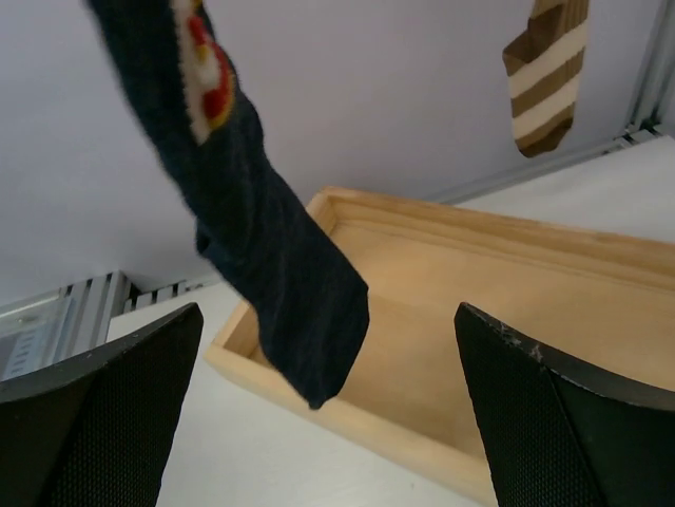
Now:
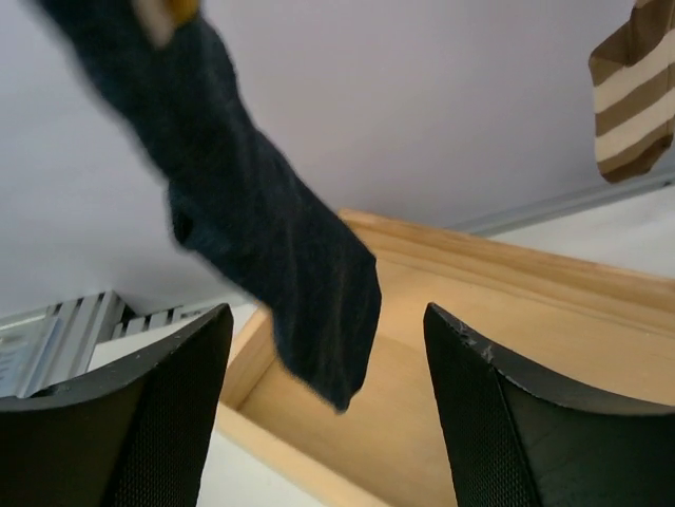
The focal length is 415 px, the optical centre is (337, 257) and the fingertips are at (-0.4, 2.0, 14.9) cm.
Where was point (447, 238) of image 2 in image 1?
[418, 207]
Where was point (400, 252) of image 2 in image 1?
[377, 222]
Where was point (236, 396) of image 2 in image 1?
[245, 349]
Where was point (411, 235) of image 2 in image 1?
[387, 205]
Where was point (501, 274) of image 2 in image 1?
[463, 235]
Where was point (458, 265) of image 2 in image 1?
[427, 230]
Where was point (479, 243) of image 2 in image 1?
[445, 210]
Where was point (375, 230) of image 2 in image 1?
[357, 203]
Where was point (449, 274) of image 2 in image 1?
[421, 238]
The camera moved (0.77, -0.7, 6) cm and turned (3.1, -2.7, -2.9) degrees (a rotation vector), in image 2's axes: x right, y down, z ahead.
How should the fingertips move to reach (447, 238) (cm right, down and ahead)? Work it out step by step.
Same point in image 1: (418, 207)
Lens distortion: small
Without the rotation = (418, 207) rotated by (-3.1, 2.7, 2.9) degrees = (440, 234)
Disparity in x = 440 − 447 = -7 px, too small to triangulate
Depth ≈ 36.6 cm
Right of the camera = (x − centre x) × depth / focal length = (447 − 337) × 36.6 / 415 = 9.7 cm
Down from the camera = (y − centre y) × depth / focal length = (238 − 257) × 36.6 / 415 = -1.7 cm
Offset = (right, down, depth) − fingertips = (9.7, -1.7, 36.6) − (-0.4, 2.0, 14.9) = (10.1, -3.7, 21.7) cm
Between the fingers? no
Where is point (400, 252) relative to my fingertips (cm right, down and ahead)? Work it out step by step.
Same point in image 1: (377, 222)
Lens distortion: small
Without the rotation = (377, 222) rotated by (-3.1, 2.7, 2.9) degrees = (398, 247)
Disparity in y = 247 − 252 = -5 px, too small to triangulate
Depth ≈ 40.7 cm
Right of the camera = (x − centre x) × depth / focal length = (400 − 337) × 40.7 / 415 = 6.2 cm
Down from the camera = (y − centre y) × depth / focal length = (252 − 257) × 40.7 / 415 = -0.5 cm
Offset = (right, down, depth) − fingertips = (6.2, -0.5, 40.7) − (-0.4, 2.0, 14.9) = (6.6, -2.5, 25.8) cm
Between the fingers? no
